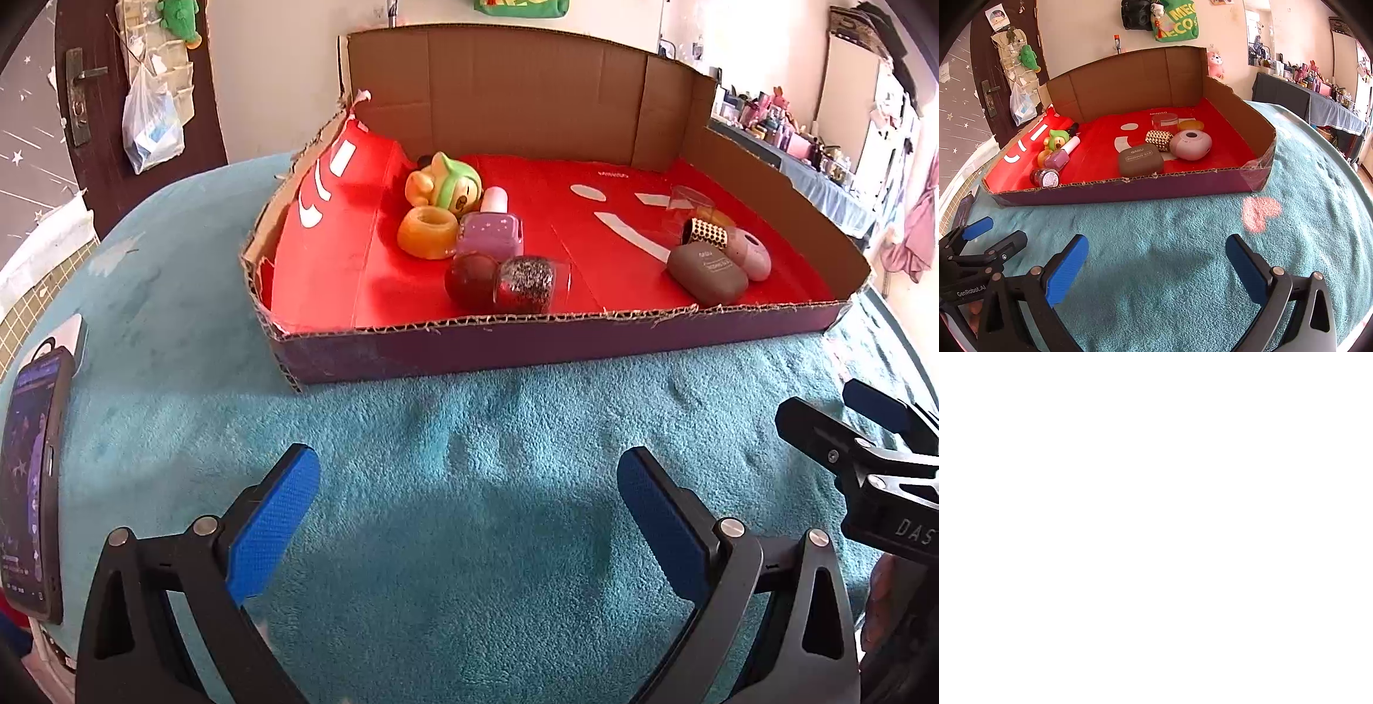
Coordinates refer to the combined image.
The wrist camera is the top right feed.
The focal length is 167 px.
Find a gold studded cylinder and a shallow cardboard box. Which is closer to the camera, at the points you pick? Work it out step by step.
Gold studded cylinder: at (1159, 139), depth: about 19.7 cm
Shallow cardboard box: at (1128, 186), depth: about 13.1 cm
Compare the depths: 13.1 < 19.7
Closer to the camera: shallow cardboard box
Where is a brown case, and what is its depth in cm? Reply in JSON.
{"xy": [1141, 160], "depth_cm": 17.3}
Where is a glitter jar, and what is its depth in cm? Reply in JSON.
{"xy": [1046, 178], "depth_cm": 17.4}
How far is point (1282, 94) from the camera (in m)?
0.77
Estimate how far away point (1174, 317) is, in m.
0.08
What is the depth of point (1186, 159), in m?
0.18
